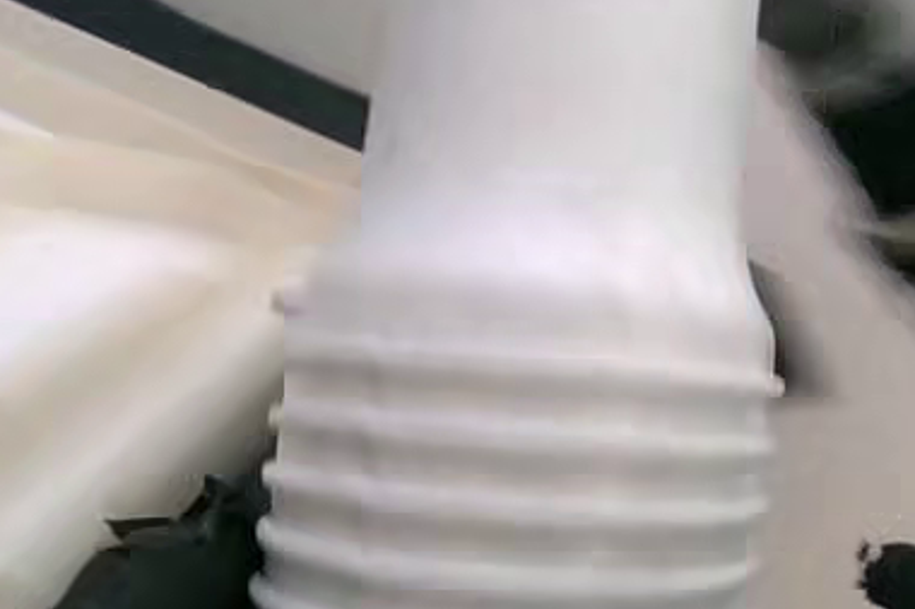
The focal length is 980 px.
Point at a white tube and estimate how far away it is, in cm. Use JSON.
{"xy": [518, 472], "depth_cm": 7.4}
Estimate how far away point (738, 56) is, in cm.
8.9
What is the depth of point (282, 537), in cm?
8.0
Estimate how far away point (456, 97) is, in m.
0.081
